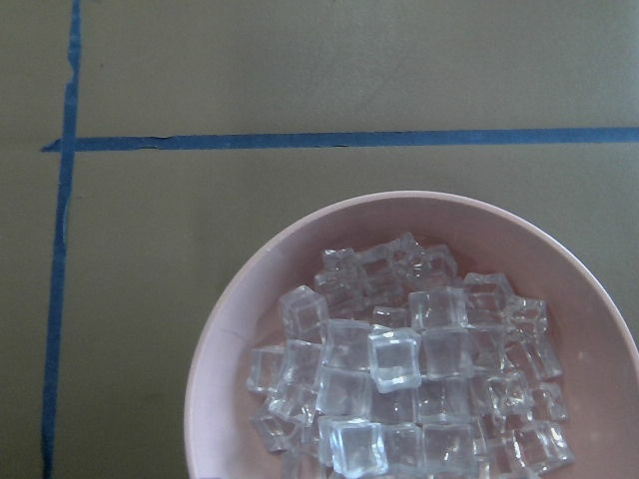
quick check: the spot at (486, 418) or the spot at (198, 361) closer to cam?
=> The spot at (198, 361).
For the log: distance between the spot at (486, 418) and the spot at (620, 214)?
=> Approximately 16.6 centimeters.
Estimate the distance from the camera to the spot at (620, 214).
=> Approximately 30.1 centimeters.
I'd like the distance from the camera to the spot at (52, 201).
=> Approximately 32.1 centimeters.
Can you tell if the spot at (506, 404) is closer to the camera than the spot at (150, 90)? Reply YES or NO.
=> YES.
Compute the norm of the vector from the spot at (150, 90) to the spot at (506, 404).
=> Approximately 30.2 centimeters.
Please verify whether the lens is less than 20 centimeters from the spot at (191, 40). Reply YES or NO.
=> NO.
